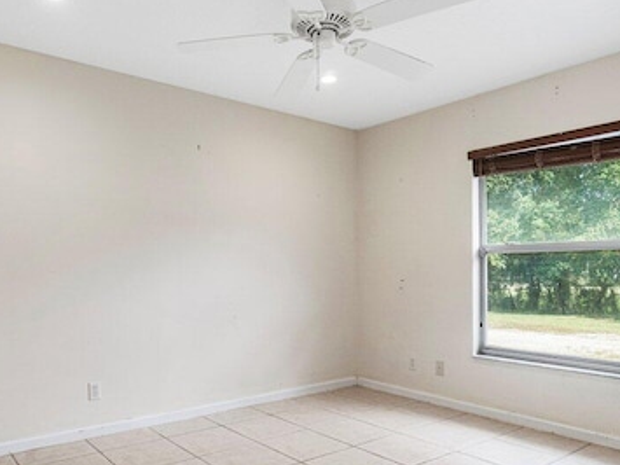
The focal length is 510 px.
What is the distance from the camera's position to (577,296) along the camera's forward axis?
12.2 ft

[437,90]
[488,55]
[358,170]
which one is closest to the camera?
[488,55]

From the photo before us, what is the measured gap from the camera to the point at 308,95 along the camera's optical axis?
415 centimetres

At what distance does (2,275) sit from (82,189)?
76 cm

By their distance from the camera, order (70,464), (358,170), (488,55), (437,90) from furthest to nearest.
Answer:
(358,170) > (437,90) > (488,55) > (70,464)

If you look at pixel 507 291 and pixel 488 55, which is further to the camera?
pixel 507 291

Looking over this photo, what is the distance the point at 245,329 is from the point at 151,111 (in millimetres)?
1854

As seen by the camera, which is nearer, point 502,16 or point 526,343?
point 502,16

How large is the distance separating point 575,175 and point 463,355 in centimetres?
156

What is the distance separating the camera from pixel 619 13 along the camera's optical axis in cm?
299

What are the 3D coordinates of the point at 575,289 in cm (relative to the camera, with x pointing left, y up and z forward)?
(-185, -42, 373)

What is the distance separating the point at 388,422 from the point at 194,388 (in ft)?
4.92

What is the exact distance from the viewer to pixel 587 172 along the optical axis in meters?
3.71

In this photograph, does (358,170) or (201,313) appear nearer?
(201,313)

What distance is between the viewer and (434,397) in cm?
430

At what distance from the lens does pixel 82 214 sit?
333cm

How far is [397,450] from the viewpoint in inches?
125

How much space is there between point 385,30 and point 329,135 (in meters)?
1.90

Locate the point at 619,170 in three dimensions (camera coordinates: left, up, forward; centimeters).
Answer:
(-200, 39, 356)

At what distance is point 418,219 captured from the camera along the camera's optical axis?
4.57 meters

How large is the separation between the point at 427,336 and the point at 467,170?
55.7 inches

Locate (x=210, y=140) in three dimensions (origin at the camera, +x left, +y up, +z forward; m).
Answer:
(0.81, 0.72, 4.07)

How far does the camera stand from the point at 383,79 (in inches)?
151
